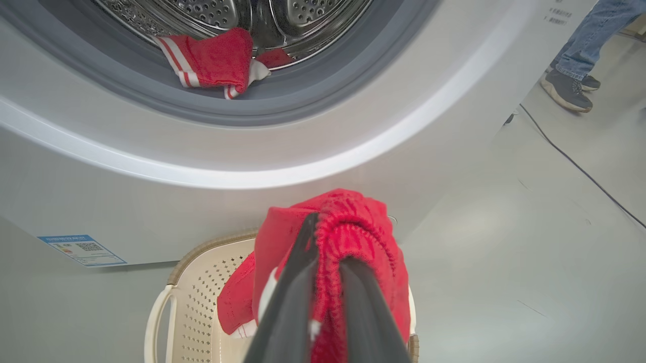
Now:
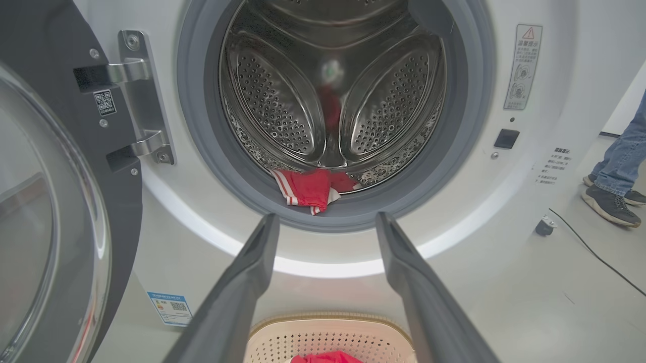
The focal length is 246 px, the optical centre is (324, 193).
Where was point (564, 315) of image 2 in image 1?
[513, 199]
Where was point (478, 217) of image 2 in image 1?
[462, 81]
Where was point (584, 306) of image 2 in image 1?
[531, 189]
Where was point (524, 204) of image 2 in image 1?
[523, 58]
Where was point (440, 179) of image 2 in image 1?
[415, 16]
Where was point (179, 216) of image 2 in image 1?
[0, 122]
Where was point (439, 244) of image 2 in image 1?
[407, 128]
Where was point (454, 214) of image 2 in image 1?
[430, 79]
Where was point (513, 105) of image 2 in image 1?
out of view
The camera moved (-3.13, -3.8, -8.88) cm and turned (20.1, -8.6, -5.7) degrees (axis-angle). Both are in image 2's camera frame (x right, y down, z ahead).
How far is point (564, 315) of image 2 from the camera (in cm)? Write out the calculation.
In image 1: (513, 199)
Lens distortion: too large to triangulate
Estimated depth ≈ 67.6 cm
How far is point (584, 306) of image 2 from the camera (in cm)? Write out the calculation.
In image 1: (531, 189)
Lens distortion: too large to triangulate
Estimated depth ≈ 72.4 cm
